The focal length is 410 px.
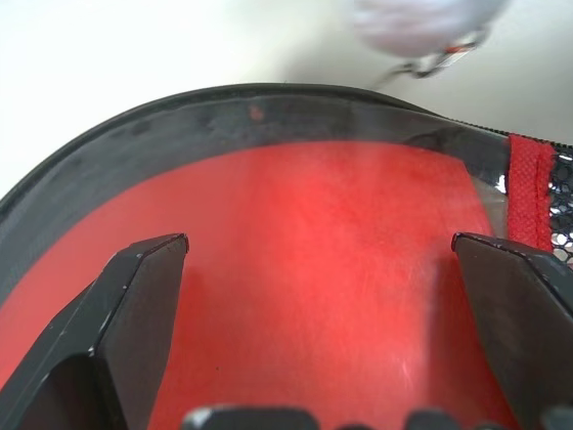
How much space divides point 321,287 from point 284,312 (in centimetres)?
1.2

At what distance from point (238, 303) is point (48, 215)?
6.8cm

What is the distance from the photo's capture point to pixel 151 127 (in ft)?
0.439

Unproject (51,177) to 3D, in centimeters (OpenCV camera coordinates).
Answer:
(-7.3, -1.2, 12.4)

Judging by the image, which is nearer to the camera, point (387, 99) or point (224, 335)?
point (224, 335)

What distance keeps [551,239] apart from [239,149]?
0.096 m

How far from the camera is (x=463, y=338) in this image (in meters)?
0.095

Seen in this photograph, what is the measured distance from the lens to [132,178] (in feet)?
0.427

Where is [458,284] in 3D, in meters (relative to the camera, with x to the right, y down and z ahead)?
(0.044, 0.018, 0.102)

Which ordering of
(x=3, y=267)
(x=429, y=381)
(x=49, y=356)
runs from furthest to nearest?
(x=3, y=267), (x=429, y=381), (x=49, y=356)

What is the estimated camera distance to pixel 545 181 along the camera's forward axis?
0.381 feet

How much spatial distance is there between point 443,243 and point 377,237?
0.70 inches

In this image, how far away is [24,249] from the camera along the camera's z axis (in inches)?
4.65

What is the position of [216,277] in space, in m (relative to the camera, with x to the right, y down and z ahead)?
(-0.019, 0.017, 0.107)

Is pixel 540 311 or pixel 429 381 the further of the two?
pixel 429 381

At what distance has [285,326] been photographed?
99mm

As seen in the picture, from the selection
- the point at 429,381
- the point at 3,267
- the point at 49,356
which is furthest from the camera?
the point at 3,267

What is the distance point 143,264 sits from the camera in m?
0.074

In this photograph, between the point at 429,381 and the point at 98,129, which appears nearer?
the point at 429,381

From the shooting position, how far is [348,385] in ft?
0.300

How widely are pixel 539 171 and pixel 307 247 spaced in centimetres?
7.3

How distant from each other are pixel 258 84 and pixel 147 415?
4.14 inches

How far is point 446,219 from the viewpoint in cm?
11.2
